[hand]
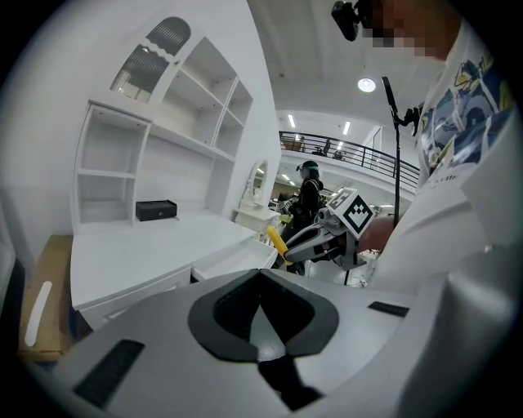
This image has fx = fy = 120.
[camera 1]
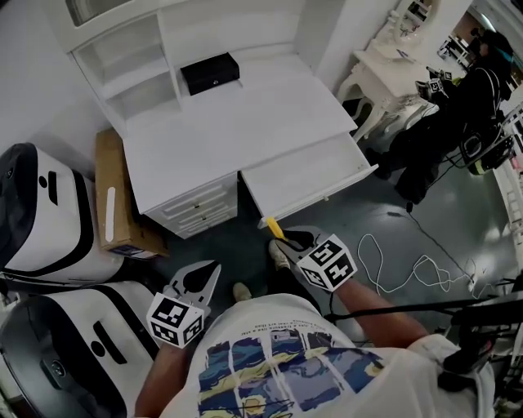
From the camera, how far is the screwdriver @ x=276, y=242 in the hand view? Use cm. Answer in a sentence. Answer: It's roughly 24.2 centimetres from the lens.
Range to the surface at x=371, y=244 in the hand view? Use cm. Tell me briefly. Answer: Somewhere near 21.1 centimetres.
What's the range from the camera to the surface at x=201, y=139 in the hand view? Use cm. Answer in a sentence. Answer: I'd estimate 75.5 centimetres.
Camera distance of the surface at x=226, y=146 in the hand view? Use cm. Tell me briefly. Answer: 101.3 centimetres, roughly.
